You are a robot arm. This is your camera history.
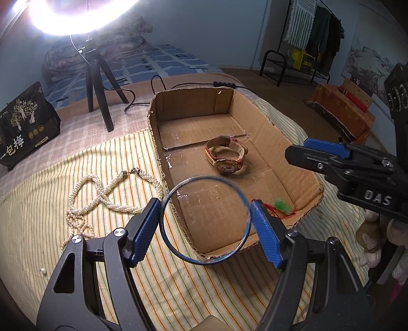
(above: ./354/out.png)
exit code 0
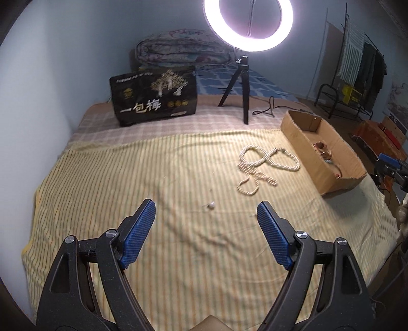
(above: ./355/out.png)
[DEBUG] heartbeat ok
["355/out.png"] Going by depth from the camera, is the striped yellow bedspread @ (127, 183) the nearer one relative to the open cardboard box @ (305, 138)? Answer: Yes
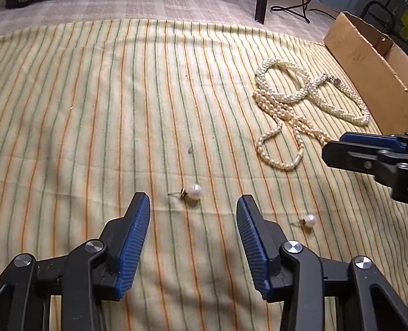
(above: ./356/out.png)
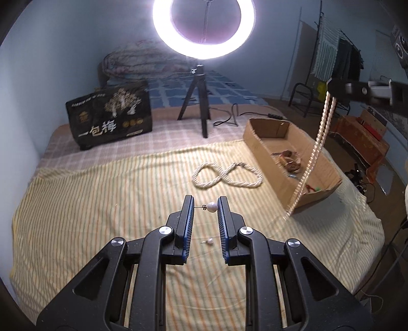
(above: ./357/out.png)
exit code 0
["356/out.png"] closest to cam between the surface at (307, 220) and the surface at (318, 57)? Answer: The surface at (307, 220)
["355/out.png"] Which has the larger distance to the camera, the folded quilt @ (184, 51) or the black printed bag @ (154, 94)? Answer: The folded quilt
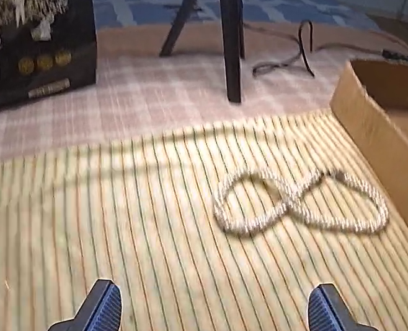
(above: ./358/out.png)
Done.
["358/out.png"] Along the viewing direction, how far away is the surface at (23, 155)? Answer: ~30.9cm
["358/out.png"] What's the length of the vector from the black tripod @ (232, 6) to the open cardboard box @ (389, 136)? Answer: ~20.7cm
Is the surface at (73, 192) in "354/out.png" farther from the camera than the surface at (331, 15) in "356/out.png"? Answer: No
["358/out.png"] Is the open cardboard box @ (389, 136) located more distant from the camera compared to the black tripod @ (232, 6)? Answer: No
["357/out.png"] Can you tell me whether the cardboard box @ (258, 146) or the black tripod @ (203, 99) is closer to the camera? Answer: The cardboard box
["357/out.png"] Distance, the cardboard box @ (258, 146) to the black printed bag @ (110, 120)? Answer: ~37.7cm
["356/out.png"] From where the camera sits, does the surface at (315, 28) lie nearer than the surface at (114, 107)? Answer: No
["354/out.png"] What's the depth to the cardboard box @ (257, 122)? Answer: ~25.5cm
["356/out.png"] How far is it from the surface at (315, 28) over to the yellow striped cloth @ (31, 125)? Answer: ~44.6cm
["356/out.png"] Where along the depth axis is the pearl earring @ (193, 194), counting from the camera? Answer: ~14.2cm
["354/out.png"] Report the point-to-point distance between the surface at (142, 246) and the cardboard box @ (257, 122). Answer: ~25.0cm
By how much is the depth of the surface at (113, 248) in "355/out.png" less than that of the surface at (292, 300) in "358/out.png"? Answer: 17.3cm
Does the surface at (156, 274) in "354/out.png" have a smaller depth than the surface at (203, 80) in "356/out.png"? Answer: Yes
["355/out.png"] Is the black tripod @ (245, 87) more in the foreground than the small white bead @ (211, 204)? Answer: No
